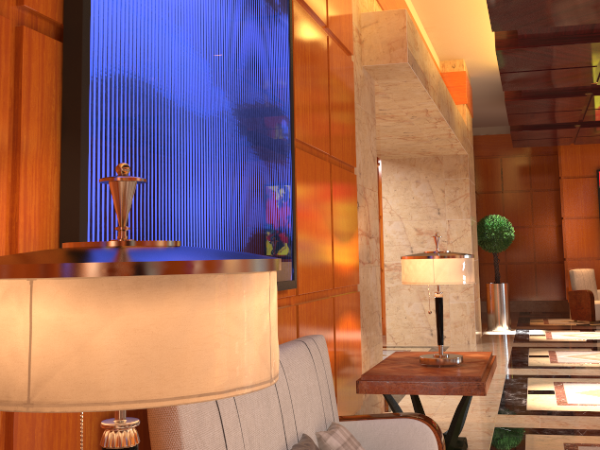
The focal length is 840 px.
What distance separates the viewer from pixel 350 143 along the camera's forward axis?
5.62 m

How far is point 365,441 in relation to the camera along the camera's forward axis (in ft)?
12.1

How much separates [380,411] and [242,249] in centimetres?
365

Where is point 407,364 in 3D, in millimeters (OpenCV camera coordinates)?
(671, 861, 5279)

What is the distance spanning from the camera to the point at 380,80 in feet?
22.7

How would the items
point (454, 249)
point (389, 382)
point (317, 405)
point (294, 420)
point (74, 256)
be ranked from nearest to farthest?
1. point (74, 256)
2. point (294, 420)
3. point (317, 405)
4. point (389, 382)
5. point (454, 249)

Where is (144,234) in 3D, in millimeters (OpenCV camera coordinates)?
(-458, 27, 2491)

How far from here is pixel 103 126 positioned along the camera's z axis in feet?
7.43

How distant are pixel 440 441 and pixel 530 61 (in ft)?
19.6

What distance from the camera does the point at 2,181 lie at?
192cm

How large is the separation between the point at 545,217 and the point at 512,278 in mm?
1533

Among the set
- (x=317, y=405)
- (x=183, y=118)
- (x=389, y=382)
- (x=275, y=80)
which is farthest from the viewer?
(x=389, y=382)

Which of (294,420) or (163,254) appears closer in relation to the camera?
(163,254)

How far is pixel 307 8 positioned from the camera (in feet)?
15.4

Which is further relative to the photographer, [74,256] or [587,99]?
[587,99]

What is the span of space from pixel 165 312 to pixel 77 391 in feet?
0.43

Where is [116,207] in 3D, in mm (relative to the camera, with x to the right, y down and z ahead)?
(-264, -26, 1220)

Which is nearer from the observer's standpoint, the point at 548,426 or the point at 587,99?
the point at 548,426

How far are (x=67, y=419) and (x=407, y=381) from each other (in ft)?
9.40

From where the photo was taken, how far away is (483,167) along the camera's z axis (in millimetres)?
18907

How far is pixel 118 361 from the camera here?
3.29ft

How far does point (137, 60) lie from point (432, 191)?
10161 mm

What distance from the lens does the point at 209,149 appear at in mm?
3003
